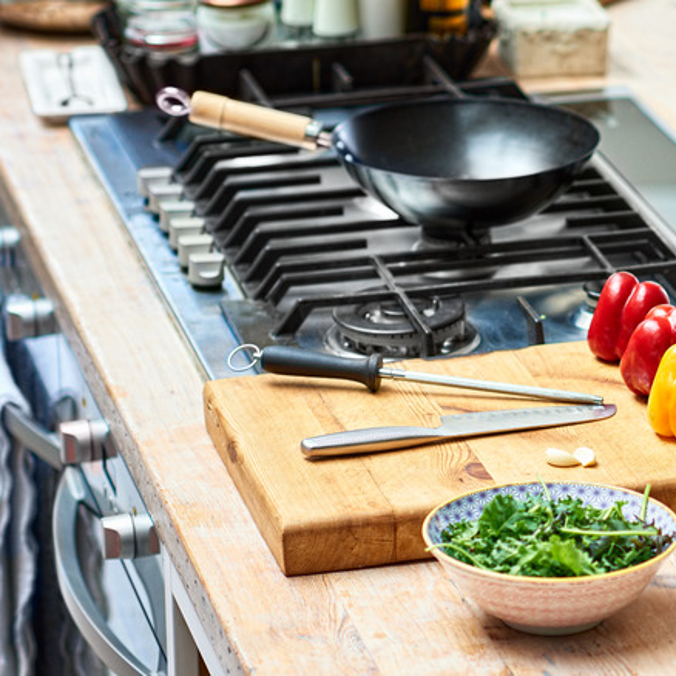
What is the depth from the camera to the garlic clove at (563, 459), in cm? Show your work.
Edge pixels: (544, 454), (581, 463)
Real size parallel to the image plane ~ 3.4 cm
Size in the image = sqrt((581 - 544)**2 + (463 - 454)**2) = 38 px
Focal length ~ 2700 px
Distance from the camera = focal length * real size / size in the image = 2700 * 3.4 / 38 = 241.6 cm
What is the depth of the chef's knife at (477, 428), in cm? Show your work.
Edge pixels: (300, 450), (613, 404)
Real size parallel to the image plane ~ 29.4 cm
Size in the image = sqrt((613 - 300)**2 + (450 - 404)**2) = 316 px
Distance from the camera = focal length * real size / size in the image = 2700 * 29.4 / 316 = 251.2 cm
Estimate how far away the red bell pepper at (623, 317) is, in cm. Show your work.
Edge pixels: (658, 283), (594, 355)
Real size parallel to the image plane ~ 9.5 cm
Size in the image = sqrt((658 - 594)**2 + (355 - 283)**2) = 96 px
Distance from the camera = focal length * real size / size in the image = 2700 * 9.5 / 96 = 267.2 cm
